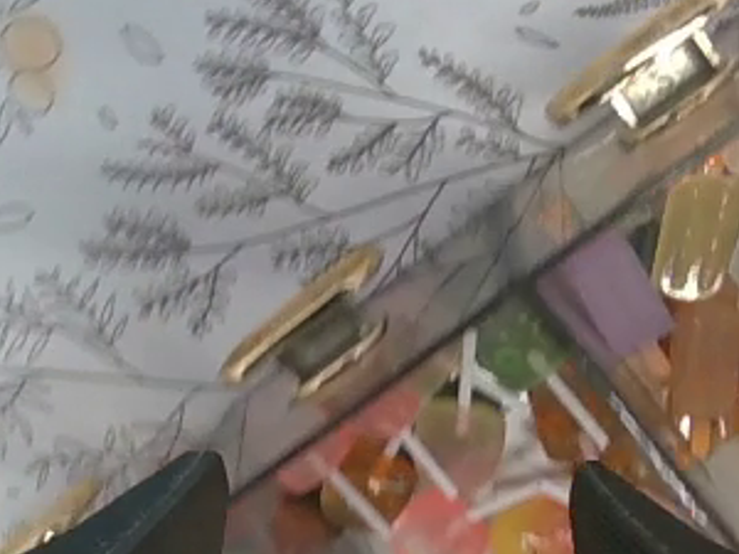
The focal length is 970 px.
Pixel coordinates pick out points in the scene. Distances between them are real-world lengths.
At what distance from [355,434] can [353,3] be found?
9.3 cm

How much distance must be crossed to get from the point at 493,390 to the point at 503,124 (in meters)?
0.058

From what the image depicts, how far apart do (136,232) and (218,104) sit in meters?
0.035

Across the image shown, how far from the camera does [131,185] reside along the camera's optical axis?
219 millimetres

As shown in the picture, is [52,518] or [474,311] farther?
[52,518]

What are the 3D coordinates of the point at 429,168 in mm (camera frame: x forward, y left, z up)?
(214, -13, 23)

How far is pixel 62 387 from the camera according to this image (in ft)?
0.764

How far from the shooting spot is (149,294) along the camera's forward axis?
22.5cm

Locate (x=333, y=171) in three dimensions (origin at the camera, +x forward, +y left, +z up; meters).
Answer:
(0.215, 0.008, 0.023)

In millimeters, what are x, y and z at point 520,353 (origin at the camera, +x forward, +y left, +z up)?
(212, -33, -17)

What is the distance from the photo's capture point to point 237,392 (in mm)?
230

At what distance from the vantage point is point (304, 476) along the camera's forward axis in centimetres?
22.3

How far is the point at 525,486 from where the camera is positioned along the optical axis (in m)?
0.223

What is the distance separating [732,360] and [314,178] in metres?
0.101

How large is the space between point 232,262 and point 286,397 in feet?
0.109

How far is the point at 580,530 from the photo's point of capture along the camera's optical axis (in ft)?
0.440

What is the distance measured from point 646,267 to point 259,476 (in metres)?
0.099

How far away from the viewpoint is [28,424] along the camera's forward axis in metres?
0.236

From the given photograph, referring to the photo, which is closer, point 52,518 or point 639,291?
point 639,291

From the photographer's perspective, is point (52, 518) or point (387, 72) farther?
point (52, 518)

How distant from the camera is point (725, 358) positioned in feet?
0.689
